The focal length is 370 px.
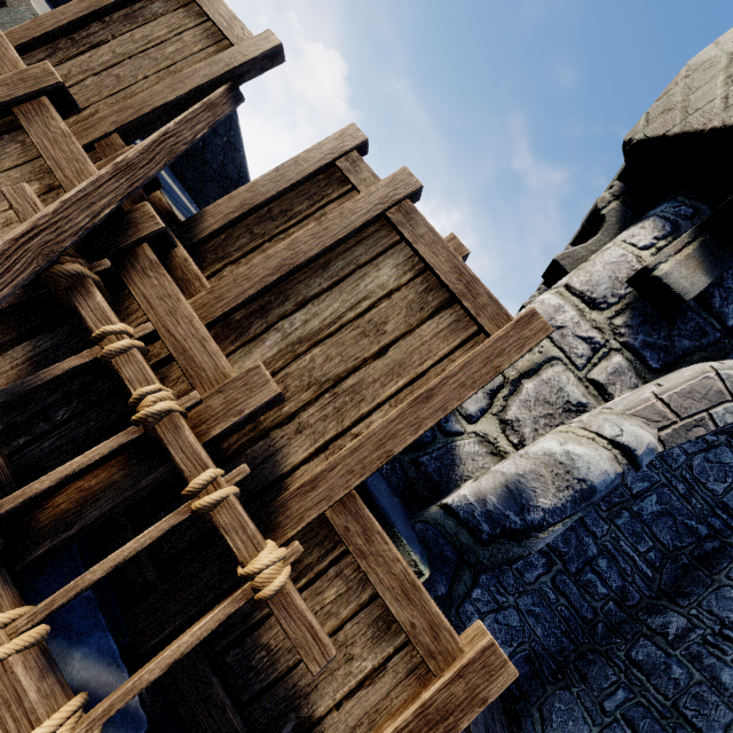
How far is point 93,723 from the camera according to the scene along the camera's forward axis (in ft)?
3.32

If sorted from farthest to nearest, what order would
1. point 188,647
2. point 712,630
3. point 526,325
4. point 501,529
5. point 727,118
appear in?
point 712,630
point 727,118
point 501,529
point 526,325
point 188,647

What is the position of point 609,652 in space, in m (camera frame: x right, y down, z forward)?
(3.32, 3.90, 5.00)

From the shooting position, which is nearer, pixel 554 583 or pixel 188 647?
pixel 188 647

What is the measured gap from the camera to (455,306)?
1.85 metres

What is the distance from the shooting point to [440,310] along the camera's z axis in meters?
1.85

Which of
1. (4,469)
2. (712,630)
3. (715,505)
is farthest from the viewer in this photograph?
(715,505)

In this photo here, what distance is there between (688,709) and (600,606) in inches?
62.9

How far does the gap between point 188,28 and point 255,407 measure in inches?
109

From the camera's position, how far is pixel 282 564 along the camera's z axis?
4.11ft

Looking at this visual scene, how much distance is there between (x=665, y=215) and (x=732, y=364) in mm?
1129

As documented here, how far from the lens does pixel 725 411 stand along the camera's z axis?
1920 mm

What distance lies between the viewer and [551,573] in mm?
5539

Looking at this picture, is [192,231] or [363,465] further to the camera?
[192,231]

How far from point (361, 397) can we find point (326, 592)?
0.83m

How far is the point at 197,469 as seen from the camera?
4.18ft

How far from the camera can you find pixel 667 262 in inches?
86.7

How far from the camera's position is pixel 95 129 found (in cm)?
220

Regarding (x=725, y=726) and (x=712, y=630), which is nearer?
(x=725, y=726)

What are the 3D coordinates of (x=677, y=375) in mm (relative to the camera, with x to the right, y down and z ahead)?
(1723, 48, 2031)

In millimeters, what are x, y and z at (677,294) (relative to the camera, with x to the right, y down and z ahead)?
(1816, -418, 2141)

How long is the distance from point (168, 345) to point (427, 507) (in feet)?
5.52

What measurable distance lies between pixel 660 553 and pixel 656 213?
17.3 feet
